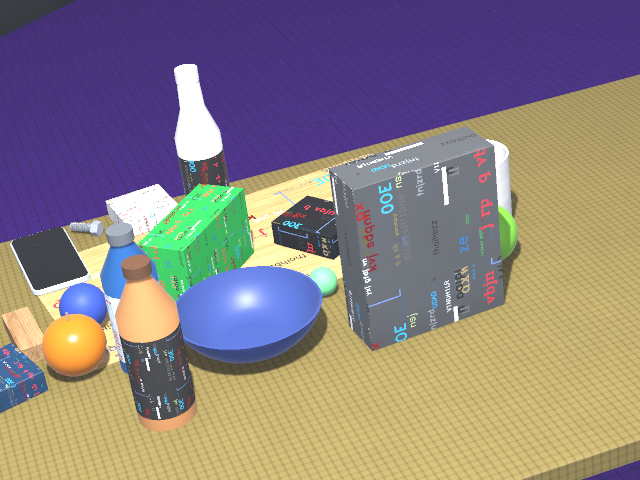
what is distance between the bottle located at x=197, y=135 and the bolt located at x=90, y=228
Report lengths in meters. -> approx. 0.22 meters
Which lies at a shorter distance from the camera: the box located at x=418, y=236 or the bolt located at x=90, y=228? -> the box
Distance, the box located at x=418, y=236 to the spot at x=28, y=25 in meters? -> approx. 3.75 meters
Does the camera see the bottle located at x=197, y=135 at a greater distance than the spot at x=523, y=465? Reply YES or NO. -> YES
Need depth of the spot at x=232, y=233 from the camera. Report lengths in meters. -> approx. 1.74 meters
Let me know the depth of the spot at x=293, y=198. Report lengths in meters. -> approx. 1.92 meters
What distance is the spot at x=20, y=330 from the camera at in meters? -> approx. 1.66 meters
